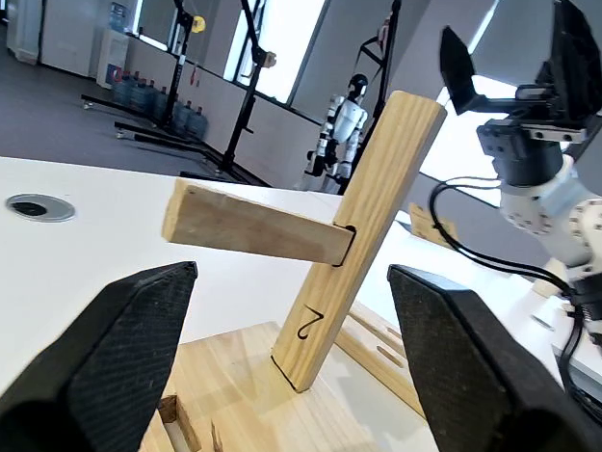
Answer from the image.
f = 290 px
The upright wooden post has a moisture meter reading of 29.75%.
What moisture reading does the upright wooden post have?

The upright wooden post reads 29.75% on the moisture meter.

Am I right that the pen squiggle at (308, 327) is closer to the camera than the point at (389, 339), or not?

Yes.

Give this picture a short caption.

Wooden joinery between gripper fingers

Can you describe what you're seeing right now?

Between two dark gripper fingers, a wooden post with a plank sticking out of its side rises from a wooden base on a white table, with another robot arm on the right and a room with water jugs behind.

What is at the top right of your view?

Another robot arm with a black gripper

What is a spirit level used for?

It is used to check whether a surface is perfectly horizontal or vertical.

